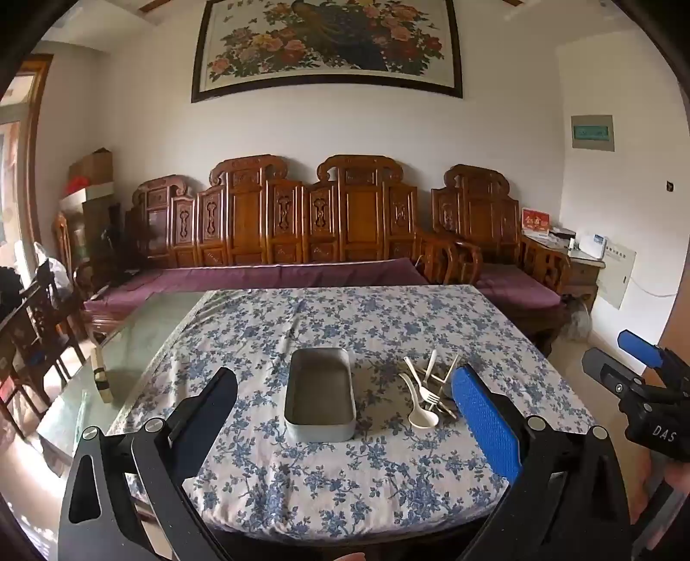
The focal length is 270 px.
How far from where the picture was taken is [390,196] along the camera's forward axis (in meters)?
1.53

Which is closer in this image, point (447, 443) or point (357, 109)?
point (447, 443)

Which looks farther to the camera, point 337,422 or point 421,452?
point 337,422

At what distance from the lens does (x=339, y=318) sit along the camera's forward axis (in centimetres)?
79.6

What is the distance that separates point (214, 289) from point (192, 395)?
0.86 m

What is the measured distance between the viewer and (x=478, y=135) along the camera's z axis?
55.65 inches

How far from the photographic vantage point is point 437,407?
46.6 centimetres

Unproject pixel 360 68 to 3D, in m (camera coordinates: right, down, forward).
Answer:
(0.098, -1.413, 1.217)

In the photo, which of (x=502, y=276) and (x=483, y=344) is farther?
(x=502, y=276)

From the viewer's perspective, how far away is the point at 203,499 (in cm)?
27.6

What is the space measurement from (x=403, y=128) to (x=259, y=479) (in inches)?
70.82

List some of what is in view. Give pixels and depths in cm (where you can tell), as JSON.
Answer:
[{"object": "blue-flowered cloth", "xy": [388, 315], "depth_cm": 81.0}, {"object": "empty grey metal tin", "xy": [320, 425]}, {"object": "white spoon", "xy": [421, 410], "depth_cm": 46.6}, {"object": "white fork", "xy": [425, 386], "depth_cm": 52.3}, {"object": "table", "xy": [224, 311], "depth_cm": 82.2}]

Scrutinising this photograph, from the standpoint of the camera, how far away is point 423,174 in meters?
1.54

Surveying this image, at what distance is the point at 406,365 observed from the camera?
1.972 feet

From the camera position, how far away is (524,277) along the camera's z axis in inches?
53.57

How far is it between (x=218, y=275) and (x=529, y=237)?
2094mm

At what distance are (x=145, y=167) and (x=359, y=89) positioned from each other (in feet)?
5.24

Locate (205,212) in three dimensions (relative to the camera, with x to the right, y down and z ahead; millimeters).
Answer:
(-905, -529, 1504)
